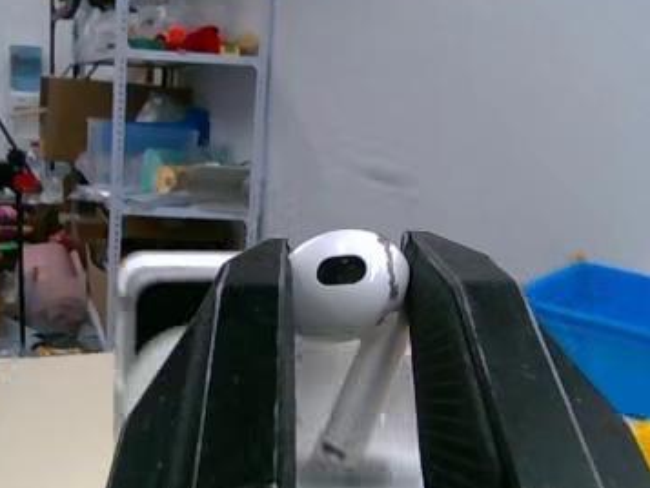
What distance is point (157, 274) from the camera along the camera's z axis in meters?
0.179

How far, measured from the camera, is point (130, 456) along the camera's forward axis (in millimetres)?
64

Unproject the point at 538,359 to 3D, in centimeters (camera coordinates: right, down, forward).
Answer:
(2.0, 1.1, 6.8)

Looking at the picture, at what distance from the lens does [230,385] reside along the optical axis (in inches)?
2.54

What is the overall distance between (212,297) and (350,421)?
4.0 centimetres

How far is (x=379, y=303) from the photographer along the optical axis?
0.094m

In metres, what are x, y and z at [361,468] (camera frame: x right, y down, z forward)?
(0.006, 0.035, 0.115)

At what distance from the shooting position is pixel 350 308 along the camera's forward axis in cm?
9.4

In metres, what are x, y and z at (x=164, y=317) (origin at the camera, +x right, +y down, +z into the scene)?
(-0.039, 0.018, 0.178)

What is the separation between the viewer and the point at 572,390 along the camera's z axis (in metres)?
0.066

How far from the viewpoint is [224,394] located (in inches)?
2.50

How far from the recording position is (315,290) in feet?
0.312

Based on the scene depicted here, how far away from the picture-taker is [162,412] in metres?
0.066

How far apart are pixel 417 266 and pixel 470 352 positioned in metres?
0.024

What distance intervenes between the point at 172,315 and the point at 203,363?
11.3cm
